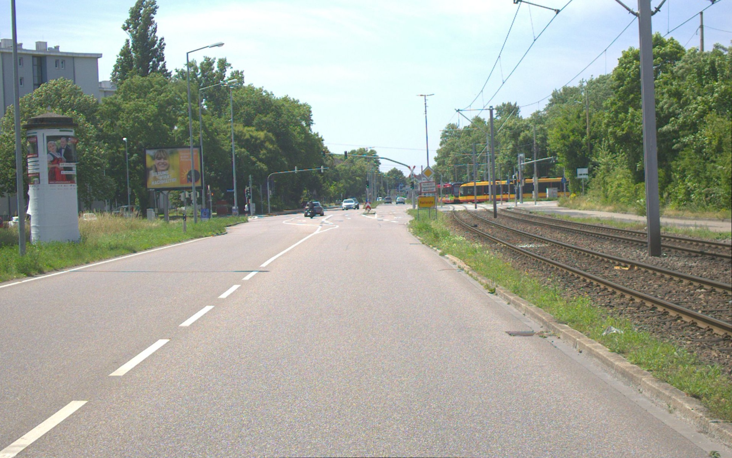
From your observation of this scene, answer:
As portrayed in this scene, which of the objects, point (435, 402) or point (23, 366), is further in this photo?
point (23, 366)

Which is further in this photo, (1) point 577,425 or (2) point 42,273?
(2) point 42,273

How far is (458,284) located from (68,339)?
9.91m

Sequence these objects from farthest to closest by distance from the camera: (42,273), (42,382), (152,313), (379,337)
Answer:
1. (42,273)
2. (152,313)
3. (379,337)
4. (42,382)

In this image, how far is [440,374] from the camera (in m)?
11.6

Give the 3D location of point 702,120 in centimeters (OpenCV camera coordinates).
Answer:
(1816, -556, 7002)

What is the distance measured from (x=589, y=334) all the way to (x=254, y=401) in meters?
5.31

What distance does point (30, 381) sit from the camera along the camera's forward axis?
35.6 ft

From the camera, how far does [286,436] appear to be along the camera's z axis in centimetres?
847

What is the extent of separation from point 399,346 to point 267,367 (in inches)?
85.6

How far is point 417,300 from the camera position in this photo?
63.3 ft

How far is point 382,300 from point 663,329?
6.06 m

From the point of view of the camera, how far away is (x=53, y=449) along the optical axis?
26.1ft

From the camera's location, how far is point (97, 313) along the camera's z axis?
1723 centimetres

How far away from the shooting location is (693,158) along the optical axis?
72.1 metres

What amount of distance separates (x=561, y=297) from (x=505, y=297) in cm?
183

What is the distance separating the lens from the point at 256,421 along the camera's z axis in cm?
907

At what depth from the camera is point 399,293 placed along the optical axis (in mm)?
20868

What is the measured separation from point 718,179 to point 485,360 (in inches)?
2302

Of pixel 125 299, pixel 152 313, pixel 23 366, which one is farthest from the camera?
pixel 125 299

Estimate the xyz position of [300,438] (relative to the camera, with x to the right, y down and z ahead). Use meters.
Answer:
(-0.40, 1.36, 8.39)

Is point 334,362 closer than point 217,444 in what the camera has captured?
No

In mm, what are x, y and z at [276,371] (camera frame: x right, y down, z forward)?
(-774, 1300, 11598)
